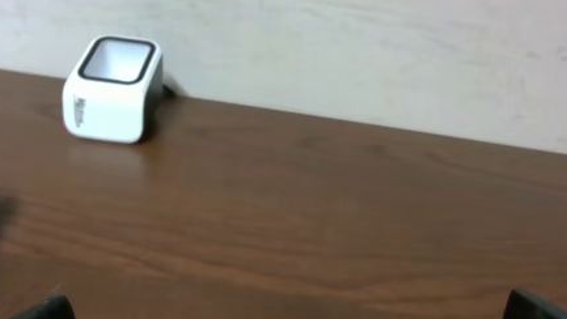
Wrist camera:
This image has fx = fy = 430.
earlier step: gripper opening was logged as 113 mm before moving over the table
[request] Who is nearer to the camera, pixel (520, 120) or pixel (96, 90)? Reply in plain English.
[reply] Closer: pixel (96, 90)
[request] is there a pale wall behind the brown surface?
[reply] yes, a pale wall runs along the back of it.
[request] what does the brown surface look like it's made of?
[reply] it looks like wood or a wood-grain finish.
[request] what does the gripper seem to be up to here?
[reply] maybe approaching a small white object
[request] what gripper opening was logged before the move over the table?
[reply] 113 mm
